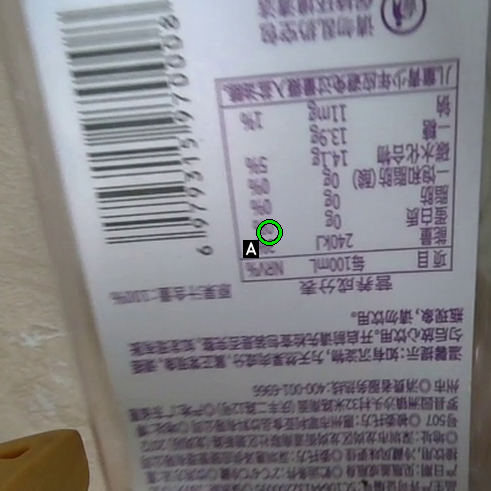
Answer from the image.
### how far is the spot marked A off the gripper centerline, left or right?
left: 0.003 metres

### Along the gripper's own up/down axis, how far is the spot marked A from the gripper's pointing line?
up: 0.050 metres

